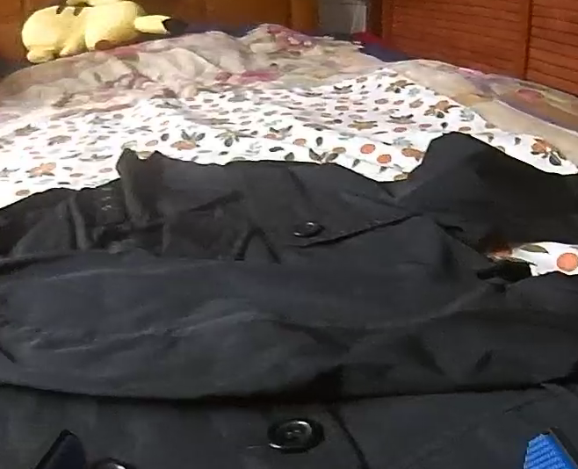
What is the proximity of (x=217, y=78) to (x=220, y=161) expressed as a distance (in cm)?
73.8

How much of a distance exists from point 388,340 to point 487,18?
1189 millimetres

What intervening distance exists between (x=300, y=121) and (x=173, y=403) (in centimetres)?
62.6

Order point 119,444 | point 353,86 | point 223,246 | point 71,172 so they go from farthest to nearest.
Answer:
point 353,86, point 71,172, point 223,246, point 119,444

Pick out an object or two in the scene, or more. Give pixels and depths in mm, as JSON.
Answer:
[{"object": "yellow plush toy", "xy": [86, 12], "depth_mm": 1562}, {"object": "black double-breasted coat", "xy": [275, 324], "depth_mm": 315}]

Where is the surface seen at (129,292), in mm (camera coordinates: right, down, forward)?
(-116, 41, 379)

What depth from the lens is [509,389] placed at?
25.1 cm

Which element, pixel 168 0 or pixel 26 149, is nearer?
pixel 26 149

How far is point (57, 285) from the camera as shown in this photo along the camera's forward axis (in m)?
0.385

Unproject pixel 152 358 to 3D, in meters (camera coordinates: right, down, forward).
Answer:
(-0.082, 0.073, 0.309)

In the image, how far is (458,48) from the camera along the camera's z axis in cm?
135.6

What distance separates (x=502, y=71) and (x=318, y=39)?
0.688 metres

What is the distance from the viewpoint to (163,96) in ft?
3.611

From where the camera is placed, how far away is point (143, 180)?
0.570 meters

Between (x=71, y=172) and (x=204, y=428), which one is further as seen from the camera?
(x=71, y=172)

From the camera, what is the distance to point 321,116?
0.878m

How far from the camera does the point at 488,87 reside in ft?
2.891

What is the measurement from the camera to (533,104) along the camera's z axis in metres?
0.792
